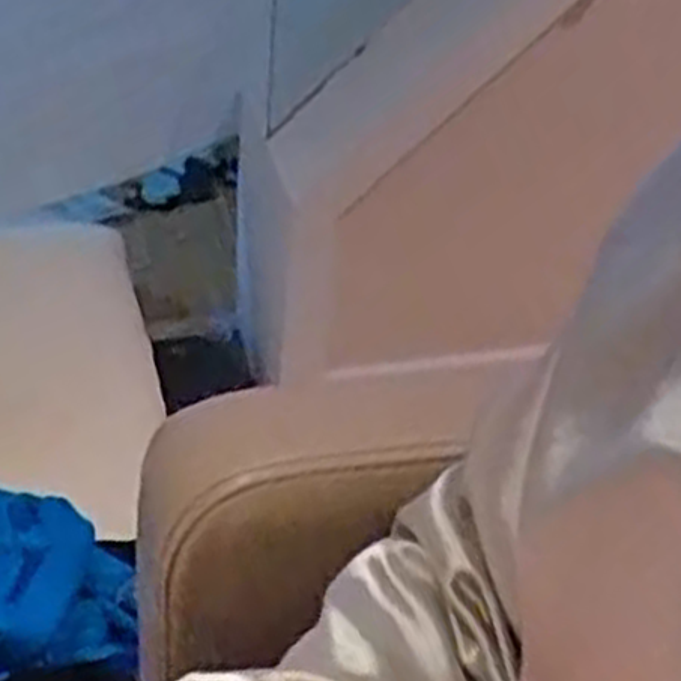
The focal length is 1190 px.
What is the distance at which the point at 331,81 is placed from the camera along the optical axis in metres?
1.204

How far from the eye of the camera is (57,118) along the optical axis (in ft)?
4.172

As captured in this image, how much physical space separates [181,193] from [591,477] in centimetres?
148.9

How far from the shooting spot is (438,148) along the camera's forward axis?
44.82 inches

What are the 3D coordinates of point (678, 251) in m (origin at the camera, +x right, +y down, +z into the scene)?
(0.079, -0.021, 0.282)

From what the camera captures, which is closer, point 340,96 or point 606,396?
point 606,396

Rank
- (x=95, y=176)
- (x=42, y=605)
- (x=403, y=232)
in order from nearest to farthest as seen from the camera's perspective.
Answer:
(x=42, y=605) → (x=403, y=232) → (x=95, y=176)

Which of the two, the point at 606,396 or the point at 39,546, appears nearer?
the point at 606,396

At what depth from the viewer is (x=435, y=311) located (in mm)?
1203

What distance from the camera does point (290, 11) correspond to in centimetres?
126.3

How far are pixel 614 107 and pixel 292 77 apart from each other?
370 millimetres

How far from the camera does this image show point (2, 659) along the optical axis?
0.818m

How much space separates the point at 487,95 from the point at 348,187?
0.195 metres

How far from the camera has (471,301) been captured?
1212 mm

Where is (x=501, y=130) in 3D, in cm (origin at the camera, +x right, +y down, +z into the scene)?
(15.2, -20.0, 112.9)

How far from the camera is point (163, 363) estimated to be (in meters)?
1.439

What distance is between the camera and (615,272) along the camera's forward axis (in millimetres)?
292

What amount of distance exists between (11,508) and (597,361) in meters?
0.649

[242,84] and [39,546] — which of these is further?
[242,84]

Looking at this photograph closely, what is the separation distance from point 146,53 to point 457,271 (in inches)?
15.10

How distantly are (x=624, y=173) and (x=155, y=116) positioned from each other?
0.508m

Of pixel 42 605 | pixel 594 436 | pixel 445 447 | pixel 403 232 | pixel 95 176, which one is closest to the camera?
pixel 594 436

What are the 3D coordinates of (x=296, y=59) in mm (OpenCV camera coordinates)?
(-49, -314, 1316)
